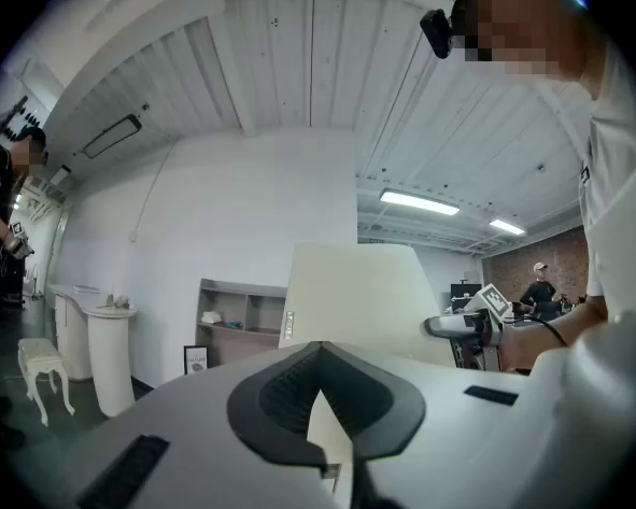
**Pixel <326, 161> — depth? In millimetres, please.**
About 1308 millimetres.

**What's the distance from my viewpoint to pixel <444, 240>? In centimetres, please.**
About 382.8 centimetres.

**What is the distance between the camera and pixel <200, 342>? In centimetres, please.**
I'd say 80.6 centimetres.

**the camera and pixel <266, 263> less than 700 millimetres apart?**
No

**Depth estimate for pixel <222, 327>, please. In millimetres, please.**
811 millimetres.

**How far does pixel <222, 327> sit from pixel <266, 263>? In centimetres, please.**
Just about 48.6 centimetres.

